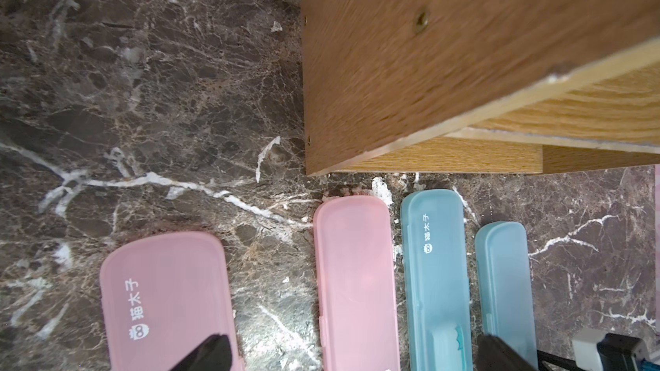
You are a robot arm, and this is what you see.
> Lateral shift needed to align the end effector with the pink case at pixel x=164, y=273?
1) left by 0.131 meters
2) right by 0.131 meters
1
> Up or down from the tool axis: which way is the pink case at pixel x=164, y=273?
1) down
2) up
1
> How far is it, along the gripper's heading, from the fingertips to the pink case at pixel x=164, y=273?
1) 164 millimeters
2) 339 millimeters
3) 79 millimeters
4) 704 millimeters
3
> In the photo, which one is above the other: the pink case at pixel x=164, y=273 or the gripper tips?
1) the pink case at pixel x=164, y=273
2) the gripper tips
1
